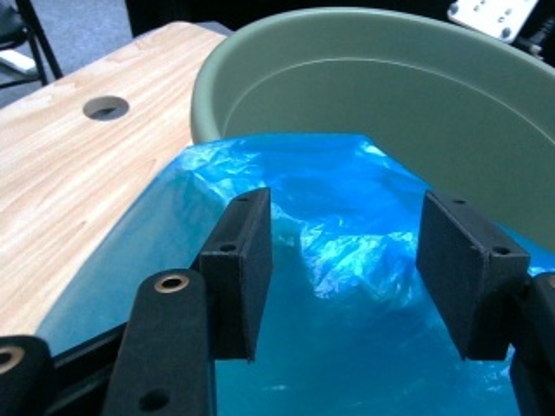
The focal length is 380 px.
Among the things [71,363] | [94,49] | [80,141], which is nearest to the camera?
[71,363]

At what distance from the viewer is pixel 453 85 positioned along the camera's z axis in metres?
0.242

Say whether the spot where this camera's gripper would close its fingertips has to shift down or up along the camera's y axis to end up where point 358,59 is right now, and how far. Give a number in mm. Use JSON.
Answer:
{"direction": "up", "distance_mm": 104}

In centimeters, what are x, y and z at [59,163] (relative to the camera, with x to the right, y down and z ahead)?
(-21.7, -4.4, 39.6)

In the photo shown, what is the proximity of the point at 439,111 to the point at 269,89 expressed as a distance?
0.119 meters

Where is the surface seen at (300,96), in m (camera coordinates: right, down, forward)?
(0.016, -0.073, 0.244)

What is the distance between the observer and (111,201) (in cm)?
36.9

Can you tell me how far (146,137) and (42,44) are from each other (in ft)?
2.490

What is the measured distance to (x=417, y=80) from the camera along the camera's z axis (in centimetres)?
24.7

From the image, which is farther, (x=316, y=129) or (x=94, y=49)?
(x=94, y=49)

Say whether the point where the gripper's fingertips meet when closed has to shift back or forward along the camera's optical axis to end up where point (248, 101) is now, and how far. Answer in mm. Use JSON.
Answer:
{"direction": "forward", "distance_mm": 105}

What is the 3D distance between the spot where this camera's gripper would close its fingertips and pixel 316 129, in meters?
0.160

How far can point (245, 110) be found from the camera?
0.704ft

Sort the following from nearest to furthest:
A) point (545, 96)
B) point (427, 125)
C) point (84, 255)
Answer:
point (545, 96) < point (427, 125) < point (84, 255)

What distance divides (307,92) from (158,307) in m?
0.207

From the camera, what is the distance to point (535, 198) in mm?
219

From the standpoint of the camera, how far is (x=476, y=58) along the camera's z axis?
22.9cm

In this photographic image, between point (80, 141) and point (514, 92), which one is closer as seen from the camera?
point (514, 92)

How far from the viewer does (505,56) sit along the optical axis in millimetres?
219

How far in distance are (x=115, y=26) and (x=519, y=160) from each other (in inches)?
77.69

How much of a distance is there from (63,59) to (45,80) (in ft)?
1.296

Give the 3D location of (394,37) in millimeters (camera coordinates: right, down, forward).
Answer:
(76, -111, 236)

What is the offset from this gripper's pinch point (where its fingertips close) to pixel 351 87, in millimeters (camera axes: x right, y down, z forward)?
(30, -89, 140)

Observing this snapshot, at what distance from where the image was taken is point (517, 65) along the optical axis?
216 millimetres

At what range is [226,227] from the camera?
84 mm

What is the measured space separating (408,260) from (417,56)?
184 millimetres

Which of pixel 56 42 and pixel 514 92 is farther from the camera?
pixel 56 42
